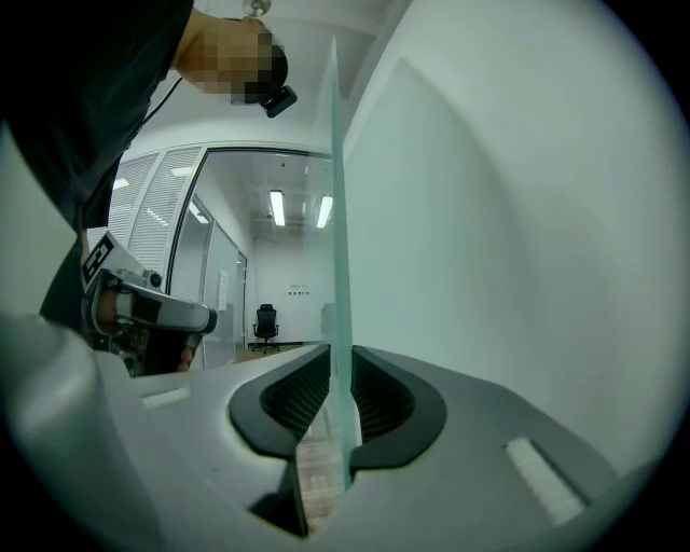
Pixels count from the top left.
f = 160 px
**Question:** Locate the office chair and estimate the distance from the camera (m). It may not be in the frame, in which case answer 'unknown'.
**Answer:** (264, 321), 3.12 m

